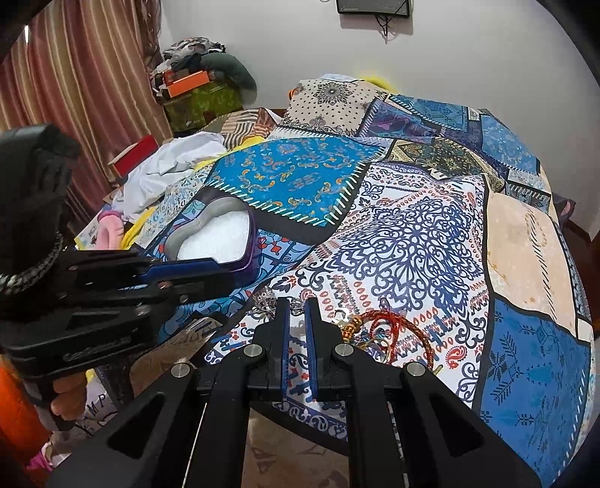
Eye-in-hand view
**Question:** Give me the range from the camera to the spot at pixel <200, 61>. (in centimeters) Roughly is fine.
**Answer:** 106 cm from the camera.

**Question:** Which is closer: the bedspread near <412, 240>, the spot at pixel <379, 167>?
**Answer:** Closer: the bedspread near <412, 240>

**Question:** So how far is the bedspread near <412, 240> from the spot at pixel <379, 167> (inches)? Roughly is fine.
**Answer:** They're about 6 in apart.

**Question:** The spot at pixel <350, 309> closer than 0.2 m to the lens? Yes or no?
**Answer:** Yes

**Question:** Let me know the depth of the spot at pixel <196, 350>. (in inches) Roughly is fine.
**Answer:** Roughly 5 in.

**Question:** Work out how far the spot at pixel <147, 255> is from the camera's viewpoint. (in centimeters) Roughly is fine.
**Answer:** That's 26 cm.

